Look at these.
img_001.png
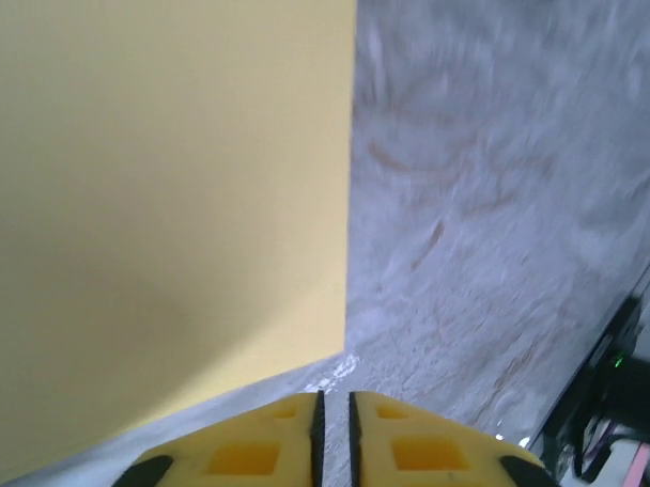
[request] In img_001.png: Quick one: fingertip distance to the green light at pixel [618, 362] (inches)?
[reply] 14
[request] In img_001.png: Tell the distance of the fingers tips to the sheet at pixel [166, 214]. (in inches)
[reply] 2
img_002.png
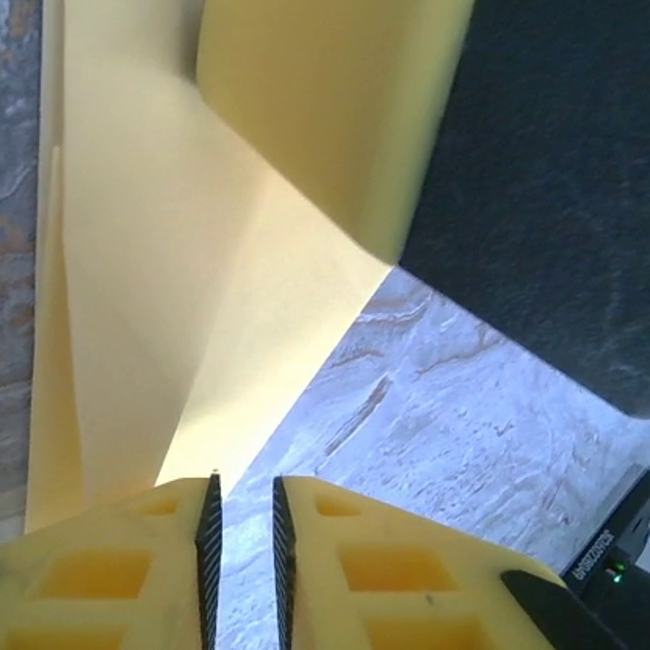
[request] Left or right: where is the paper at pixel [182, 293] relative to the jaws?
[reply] left
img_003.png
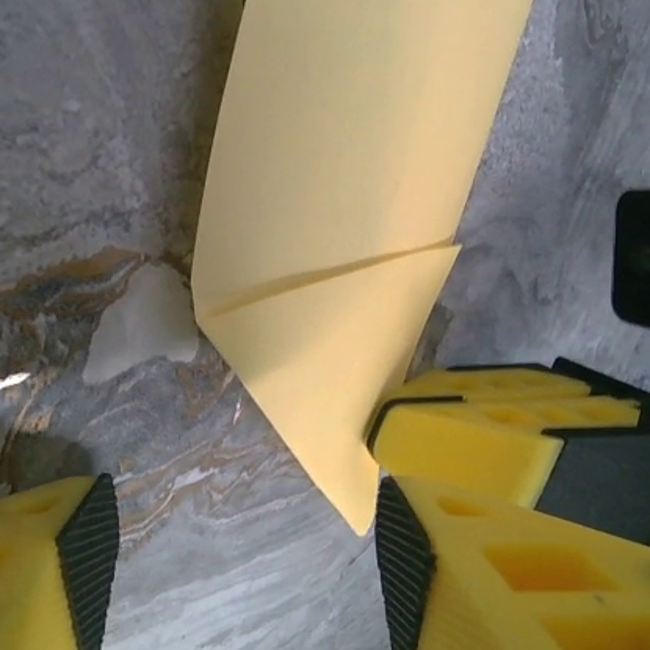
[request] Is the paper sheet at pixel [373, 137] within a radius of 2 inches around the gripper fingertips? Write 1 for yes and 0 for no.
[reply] 0
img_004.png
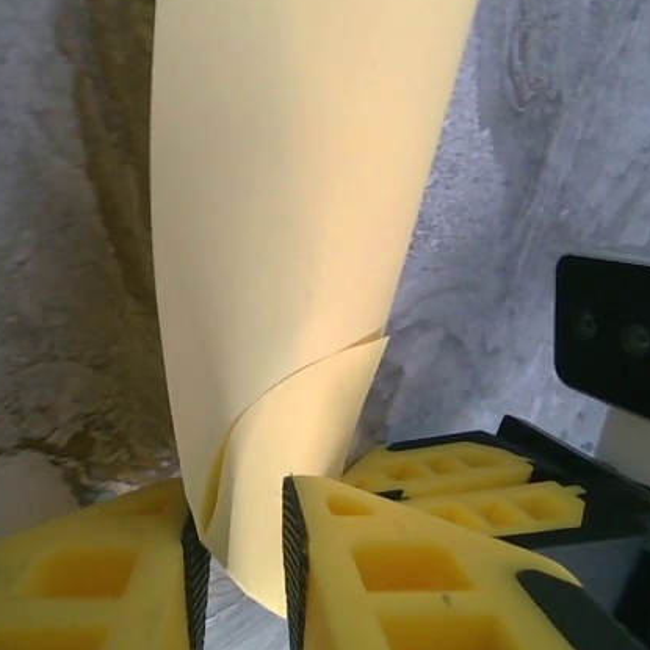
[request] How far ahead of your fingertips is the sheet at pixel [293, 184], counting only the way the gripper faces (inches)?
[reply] 1
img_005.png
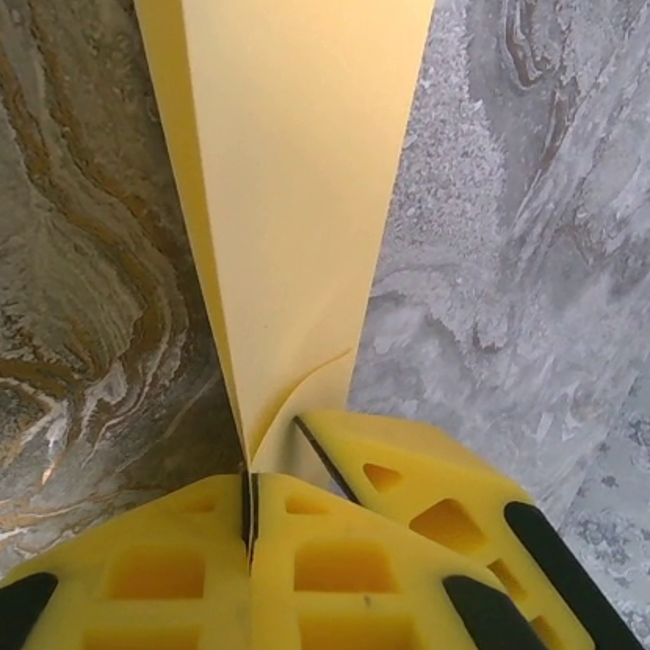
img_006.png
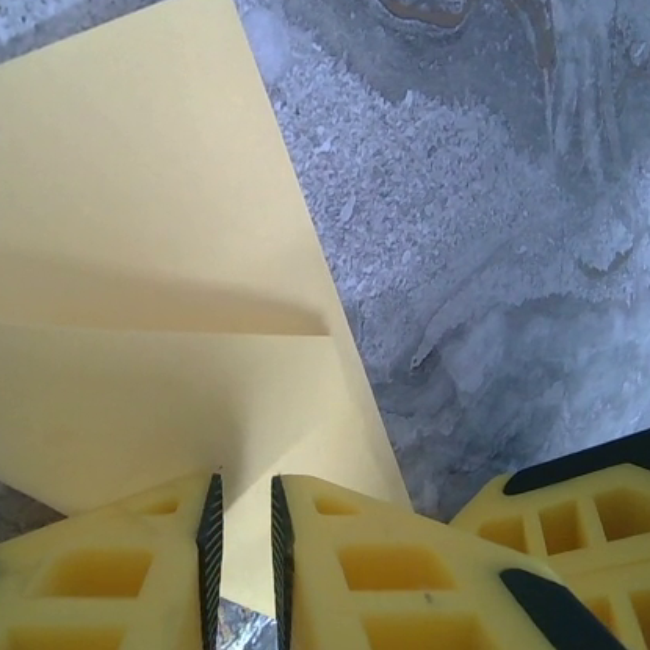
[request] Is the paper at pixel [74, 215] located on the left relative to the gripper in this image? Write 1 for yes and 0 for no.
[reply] 1
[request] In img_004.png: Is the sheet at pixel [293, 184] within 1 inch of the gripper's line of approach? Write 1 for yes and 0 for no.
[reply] 0
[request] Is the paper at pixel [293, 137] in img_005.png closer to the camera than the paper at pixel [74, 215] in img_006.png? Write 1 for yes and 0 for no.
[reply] 0
